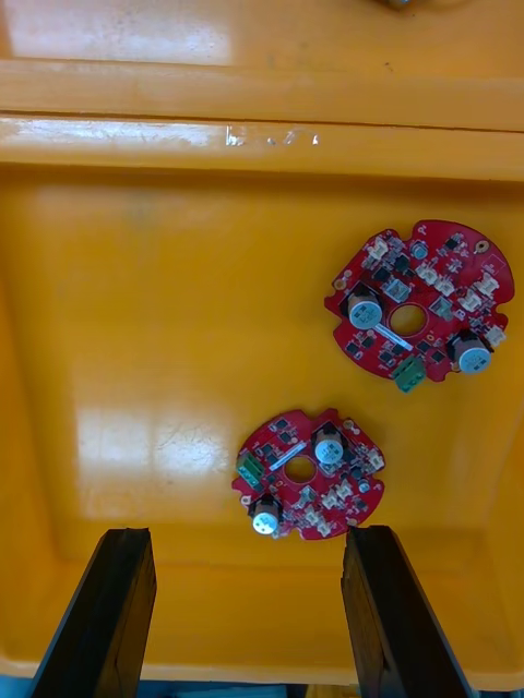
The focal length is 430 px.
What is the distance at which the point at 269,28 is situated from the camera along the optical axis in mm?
184

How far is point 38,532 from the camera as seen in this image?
286mm

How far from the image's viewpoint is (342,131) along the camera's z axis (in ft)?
0.465

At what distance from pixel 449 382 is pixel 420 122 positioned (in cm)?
15.9

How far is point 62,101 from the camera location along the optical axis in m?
0.139

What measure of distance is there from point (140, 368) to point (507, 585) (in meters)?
0.269

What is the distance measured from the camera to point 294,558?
0.308 meters

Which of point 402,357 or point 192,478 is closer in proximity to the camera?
point 402,357

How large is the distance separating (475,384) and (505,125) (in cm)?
15.5

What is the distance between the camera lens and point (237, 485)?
0.274 metres

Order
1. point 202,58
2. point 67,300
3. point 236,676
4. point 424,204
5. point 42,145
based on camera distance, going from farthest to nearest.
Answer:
point 236,676, point 67,300, point 424,204, point 202,58, point 42,145

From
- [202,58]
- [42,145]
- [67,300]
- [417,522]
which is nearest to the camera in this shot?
[42,145]

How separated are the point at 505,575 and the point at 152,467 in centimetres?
23.9

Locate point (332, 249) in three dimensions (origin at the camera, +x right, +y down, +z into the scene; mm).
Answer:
(42, -46, 221)

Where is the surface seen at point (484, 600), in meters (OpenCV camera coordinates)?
(0.158, 0.178, 0.287)

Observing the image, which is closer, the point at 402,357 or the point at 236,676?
the point at 402,357

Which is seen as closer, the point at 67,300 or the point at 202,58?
the point at 202,58

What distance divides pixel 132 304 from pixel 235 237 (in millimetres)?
68

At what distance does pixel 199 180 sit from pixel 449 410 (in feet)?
0.641

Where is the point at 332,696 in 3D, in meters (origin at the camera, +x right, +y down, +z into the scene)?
(0.062, 0.275, 0.325)

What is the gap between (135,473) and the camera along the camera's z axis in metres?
0.281

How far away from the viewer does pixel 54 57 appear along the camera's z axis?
0.622 ft

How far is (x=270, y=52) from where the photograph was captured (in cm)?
18.8
